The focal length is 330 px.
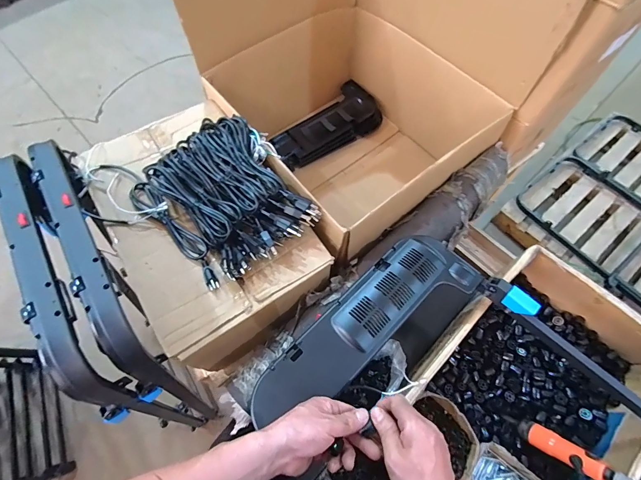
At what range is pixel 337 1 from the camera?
92.5 cm

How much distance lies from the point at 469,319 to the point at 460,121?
570 millimetres

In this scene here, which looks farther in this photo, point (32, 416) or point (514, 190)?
point (514, 190)

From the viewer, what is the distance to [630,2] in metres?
0.573

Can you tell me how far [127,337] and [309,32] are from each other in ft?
3.021

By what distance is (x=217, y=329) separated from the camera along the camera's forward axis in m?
0.569

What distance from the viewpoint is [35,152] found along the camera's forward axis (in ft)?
1.849

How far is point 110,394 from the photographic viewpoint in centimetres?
52.2

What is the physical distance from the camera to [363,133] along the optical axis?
3.475 feet

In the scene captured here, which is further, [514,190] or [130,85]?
[130,85]

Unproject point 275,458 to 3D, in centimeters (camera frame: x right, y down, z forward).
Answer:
(-5.7, 27.3, 39.8)

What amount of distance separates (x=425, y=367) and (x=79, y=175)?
2.702 ft

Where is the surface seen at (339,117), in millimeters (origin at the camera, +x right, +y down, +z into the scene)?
(59, -396, 1067)

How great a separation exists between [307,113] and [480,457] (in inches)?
41.28

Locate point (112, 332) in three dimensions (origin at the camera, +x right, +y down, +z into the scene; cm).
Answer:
(-29.7, 13.3, 45.4)

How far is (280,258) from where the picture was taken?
2.127ft

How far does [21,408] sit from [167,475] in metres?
1.473

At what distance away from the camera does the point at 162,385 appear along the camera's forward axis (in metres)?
0.591

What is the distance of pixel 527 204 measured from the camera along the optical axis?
1.675m

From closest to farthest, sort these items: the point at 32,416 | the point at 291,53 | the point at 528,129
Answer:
the point at 528,129 → the point at 291,53 → the point at 32,416

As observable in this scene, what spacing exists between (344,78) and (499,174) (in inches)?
23.80

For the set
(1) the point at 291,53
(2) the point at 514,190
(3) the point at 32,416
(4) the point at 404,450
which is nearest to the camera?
(4) the point at 404,450

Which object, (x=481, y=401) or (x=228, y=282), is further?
(x=481, y=401)
